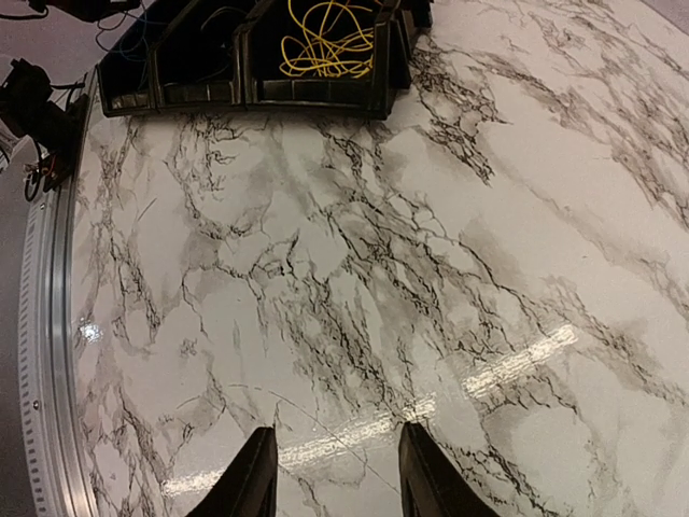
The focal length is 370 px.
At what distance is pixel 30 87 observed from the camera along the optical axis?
1.133ft

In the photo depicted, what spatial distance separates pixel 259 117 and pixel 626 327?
12.78 inches

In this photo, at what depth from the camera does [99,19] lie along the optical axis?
276 mm

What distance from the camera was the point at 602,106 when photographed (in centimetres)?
22.0

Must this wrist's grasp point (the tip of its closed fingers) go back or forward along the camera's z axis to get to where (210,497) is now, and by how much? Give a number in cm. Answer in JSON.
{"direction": "back", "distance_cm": 3.3}

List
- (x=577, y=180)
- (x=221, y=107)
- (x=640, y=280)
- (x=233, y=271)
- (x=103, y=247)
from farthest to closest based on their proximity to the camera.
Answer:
(x=103, y=247) > (x=221, y=107) > (x=233, y=271) > (x=577, y=180) > (x=640, y=280)

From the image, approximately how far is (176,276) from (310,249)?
11.5 cm

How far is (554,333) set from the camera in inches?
7.10

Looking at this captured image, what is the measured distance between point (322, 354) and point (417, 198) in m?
0.12

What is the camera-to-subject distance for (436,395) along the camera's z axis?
7.44 inches

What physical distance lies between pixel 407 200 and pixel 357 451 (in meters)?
0.16

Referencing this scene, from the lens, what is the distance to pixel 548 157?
0.721 feet

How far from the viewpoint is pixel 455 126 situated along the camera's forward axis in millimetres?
251

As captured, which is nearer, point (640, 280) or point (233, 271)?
point (640, 280)

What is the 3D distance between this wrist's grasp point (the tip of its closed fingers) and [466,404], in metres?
0.12

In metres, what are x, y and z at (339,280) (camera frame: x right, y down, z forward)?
(0.003, 0.016, 0.233)

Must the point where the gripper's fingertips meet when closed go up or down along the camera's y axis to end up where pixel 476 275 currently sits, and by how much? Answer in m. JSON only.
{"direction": "up", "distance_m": 0.040}

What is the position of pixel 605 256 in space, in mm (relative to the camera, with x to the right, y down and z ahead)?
(164, 1, 185)

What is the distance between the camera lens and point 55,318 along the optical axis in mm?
312

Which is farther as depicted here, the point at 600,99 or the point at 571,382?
the point at 600,99

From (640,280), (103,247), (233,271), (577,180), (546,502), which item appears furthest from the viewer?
(103,247)

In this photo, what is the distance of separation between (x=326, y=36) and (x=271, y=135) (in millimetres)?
122

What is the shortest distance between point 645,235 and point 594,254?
0.04 meters

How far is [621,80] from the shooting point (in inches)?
8.75

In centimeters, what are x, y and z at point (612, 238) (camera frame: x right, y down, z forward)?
(17.2, -1.1, 18.7)

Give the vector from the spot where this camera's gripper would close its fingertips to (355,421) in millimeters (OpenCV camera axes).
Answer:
(10, 42, 103)
